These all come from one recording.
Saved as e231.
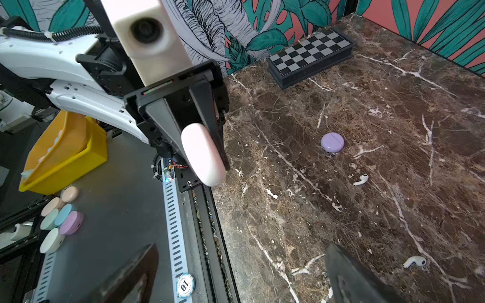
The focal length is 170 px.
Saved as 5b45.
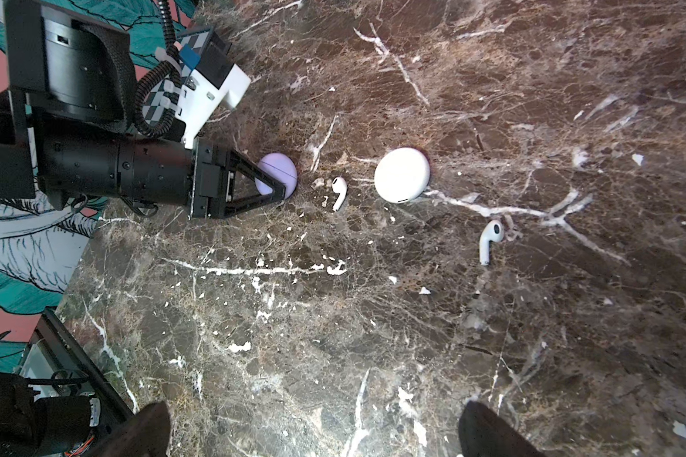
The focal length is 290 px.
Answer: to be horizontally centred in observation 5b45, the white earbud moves left.
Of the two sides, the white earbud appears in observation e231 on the right.
